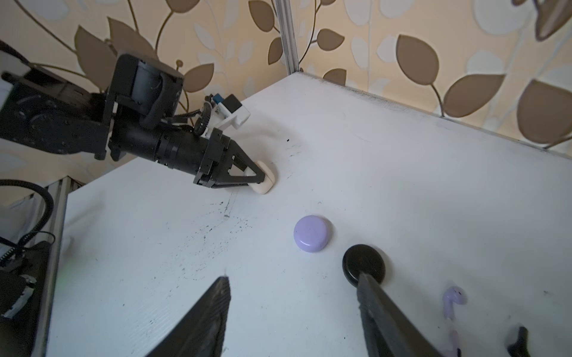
### In terms of the image's left and right, which way does the lavender earbud at column 452, row 301 go to reach the closed lavender case at column 312, row 232?
left

### In the picture, do the jaws of the gripper sit to the left or to the right of the closed black case at column 364, row 262?
left

### Is the black earbud at column 520, row 339 down or up from the closed lavender case at column 312, row 232, going by the image?
down

### Find the closed lavender case at column 312, row 232 in the image. Is the black earbud at column 520, row 339 to the right or left of it?
right

### Which way, up or down in the image, would the closed black case at column 364, row 262 have to slide to end up at the black earbud at column 520, row 339?
down

